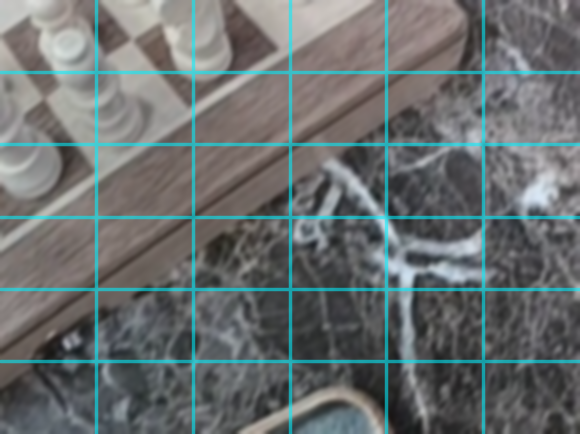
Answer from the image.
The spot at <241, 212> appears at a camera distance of twenty-two centimetres.
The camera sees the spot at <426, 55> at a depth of twenty-one centimetres.
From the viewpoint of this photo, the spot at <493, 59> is twenty-four centimetres away.
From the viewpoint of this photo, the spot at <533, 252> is twenty-two centimetres away.
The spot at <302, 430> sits twenty centimetres from the camera.
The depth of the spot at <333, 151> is twenty-two centimetres.
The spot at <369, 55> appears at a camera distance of twenty-one centimetres.
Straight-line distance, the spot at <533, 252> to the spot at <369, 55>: seven centimetres.
